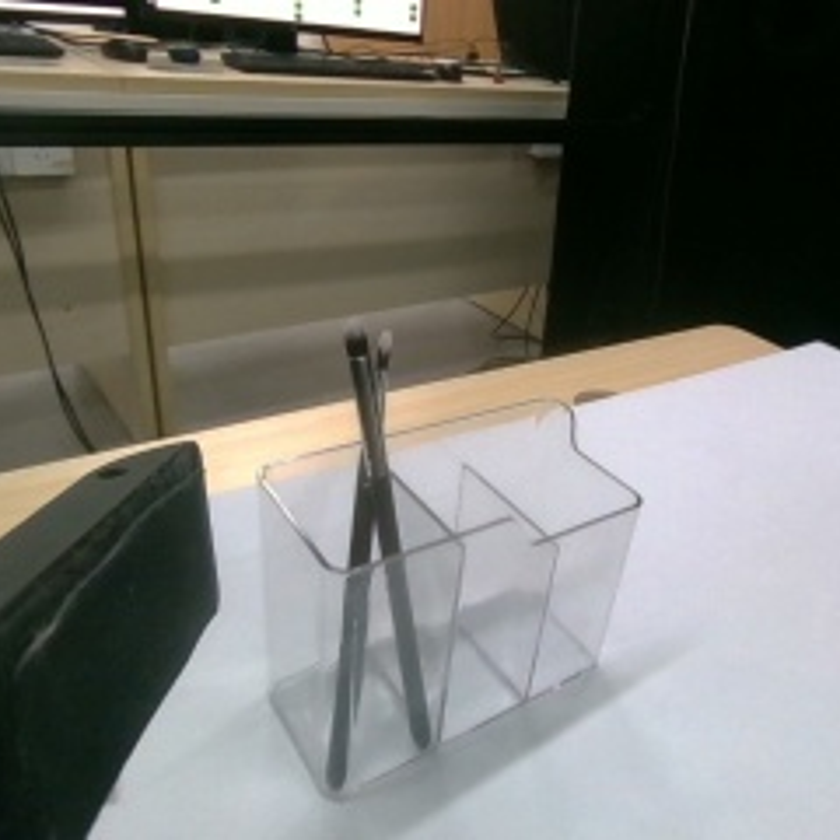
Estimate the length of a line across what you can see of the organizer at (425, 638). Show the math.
Actual size ≈ 11.1 cm
Edge pixels: (415, 432), (483, 721)
Size in pixels = √((483 - 415)² + (721 - 432)²) = 297 px
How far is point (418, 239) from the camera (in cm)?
174.6
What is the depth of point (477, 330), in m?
2.210
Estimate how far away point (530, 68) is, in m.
2.069
